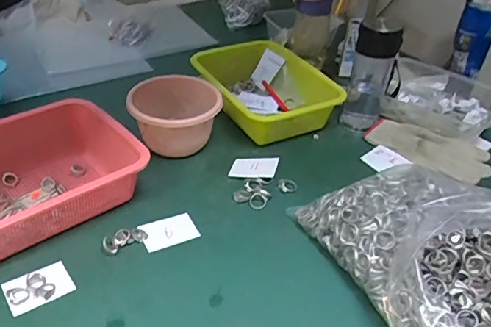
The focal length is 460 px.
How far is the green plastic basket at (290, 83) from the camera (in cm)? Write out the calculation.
Edges: (190, 59), (346, 95)
True span ≈ 30.0 cm
Span in the image = sqrt((346 - 190)^2 + (95 - 59)^2) = 160 px
Depth = focal length * true span / span in the image = 460 * 30.0 / 160 = 86.2 cm
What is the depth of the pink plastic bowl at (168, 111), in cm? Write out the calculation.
Edges: (125, 106), (222, 106)
True span ≈ 16.1 cm
Span in the image = 222 - 125 = 97 px
Depth = focal length * true span / span in the image = 460 * 16.1 / 97 = 76.4 cm
